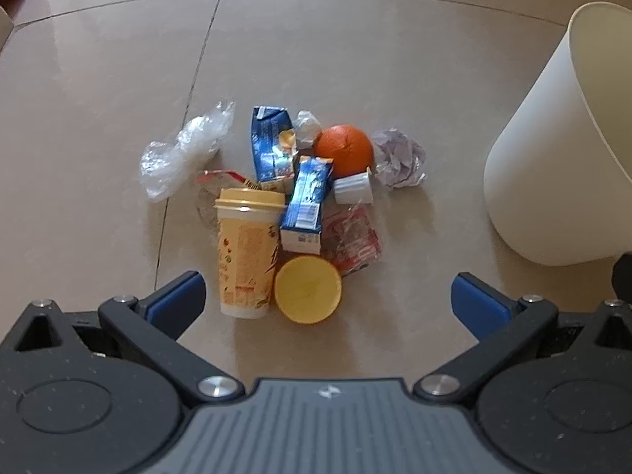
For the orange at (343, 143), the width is 67 millimetres.
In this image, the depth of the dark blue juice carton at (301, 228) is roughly 384 millimetres.
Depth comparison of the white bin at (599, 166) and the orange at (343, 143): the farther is the orange.
